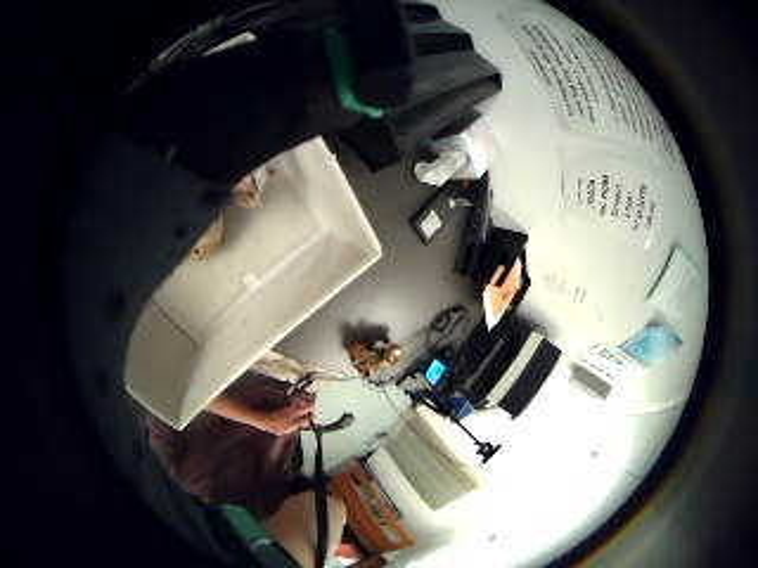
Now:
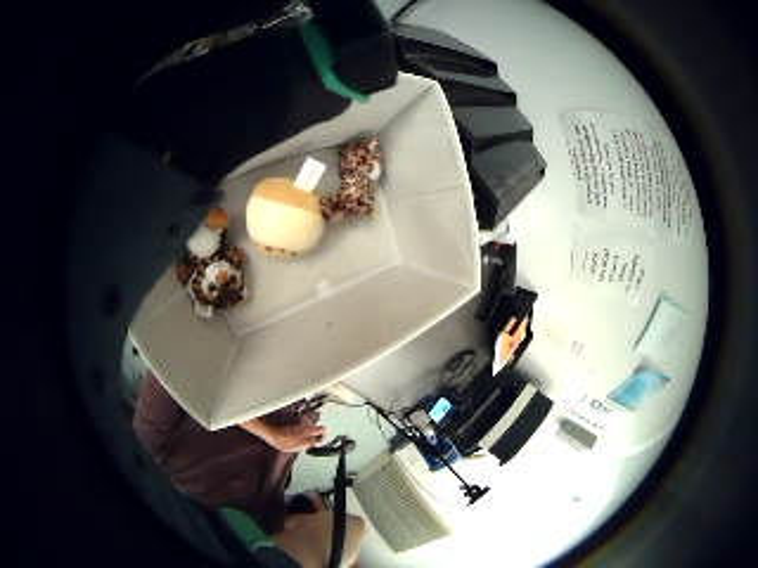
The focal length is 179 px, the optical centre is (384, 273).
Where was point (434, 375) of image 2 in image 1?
[421, 337]
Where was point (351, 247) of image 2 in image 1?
[261, 227]
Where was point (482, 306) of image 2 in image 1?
[459, 258]
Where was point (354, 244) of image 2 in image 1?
[263, 224]
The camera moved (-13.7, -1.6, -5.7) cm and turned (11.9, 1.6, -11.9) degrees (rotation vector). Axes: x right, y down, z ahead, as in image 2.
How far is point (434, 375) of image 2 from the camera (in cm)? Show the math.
Same point in image 1: (421, 337)
Lens distortion: too large to triangulate
Depth ≈ 59.1 cm
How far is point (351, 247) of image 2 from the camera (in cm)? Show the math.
Same point in image 1: (261, 227)
Lens distortion: too large to triangulate
Depth ≈ 32.2 cm
